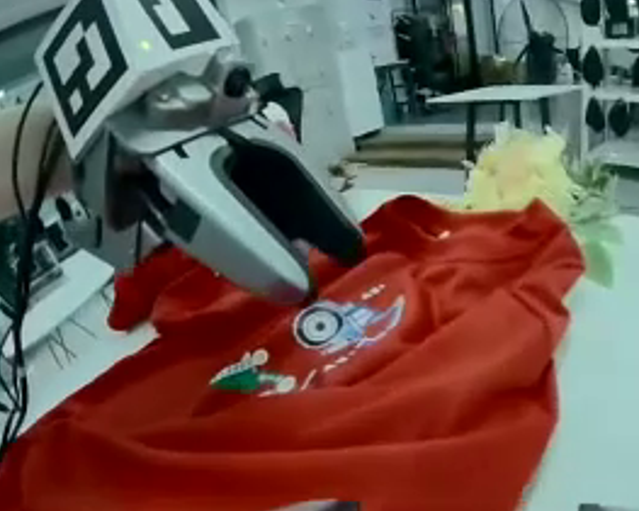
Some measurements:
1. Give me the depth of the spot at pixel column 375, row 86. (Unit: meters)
Maybe 4.6 metres.
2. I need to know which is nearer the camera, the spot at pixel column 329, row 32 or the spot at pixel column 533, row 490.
Closer: the spot at pixel column 533, row 490
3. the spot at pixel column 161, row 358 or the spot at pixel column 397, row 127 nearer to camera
The spot at pixel column 161, row 358 sits closer.
